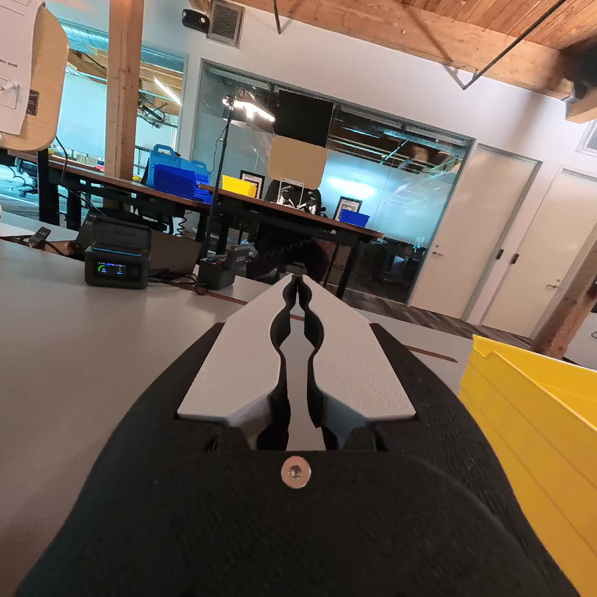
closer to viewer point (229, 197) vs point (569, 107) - Point (229, 197)
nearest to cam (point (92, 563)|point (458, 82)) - Point (92, 563)
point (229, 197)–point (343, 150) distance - 2.6 m
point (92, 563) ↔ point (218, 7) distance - 4.7 m
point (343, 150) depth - 3.5 m
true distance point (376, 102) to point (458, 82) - 1.0 m
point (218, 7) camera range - 3.0 m
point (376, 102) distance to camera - 3.2 m
